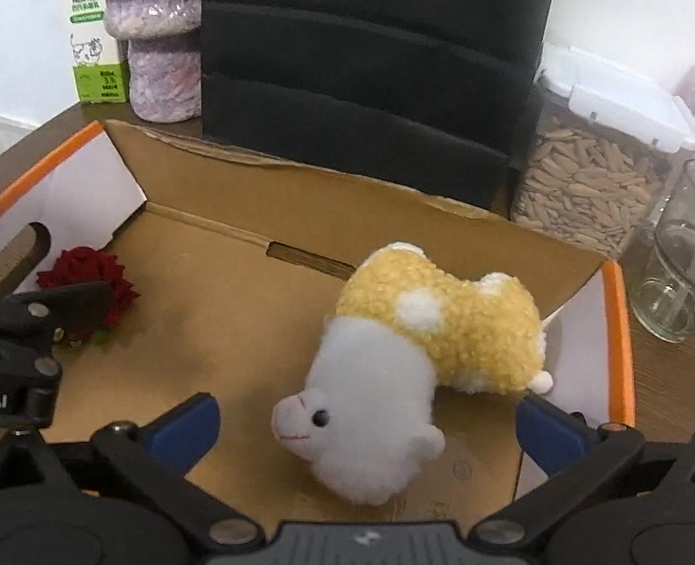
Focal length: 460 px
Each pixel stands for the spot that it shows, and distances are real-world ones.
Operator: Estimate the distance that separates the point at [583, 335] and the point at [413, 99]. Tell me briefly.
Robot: Roughly 18.8 centimetres.
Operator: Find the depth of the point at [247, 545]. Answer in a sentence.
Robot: The camera is 5.4 centimetres from the point at [247, 545].
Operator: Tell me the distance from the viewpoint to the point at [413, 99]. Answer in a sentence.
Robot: I'd say 28.9 centimetres.
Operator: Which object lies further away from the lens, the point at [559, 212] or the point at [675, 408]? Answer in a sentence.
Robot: The point at [559, 212] is the more distant one.
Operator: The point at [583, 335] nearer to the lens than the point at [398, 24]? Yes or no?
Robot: yes
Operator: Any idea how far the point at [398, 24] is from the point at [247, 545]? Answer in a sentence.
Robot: My estimate is 29.1 centimetres.
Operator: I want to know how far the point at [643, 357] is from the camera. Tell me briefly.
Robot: Maybe 25.2 centimetres.
